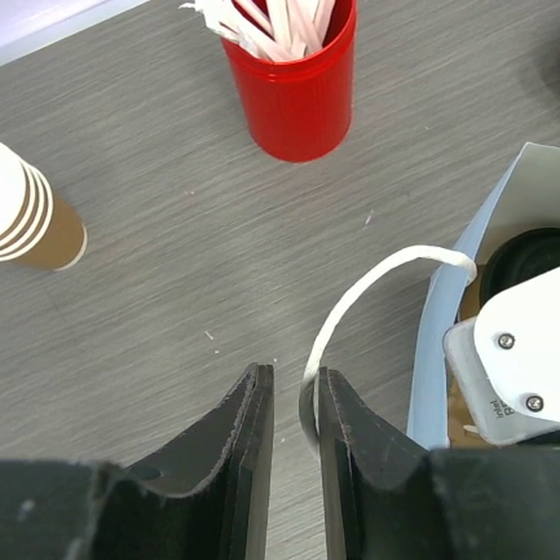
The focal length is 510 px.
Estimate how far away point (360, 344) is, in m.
0.472
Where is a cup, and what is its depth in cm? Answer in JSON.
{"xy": [296, 102], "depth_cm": 40.5}
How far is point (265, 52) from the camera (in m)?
0.358
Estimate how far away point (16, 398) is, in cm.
48.5
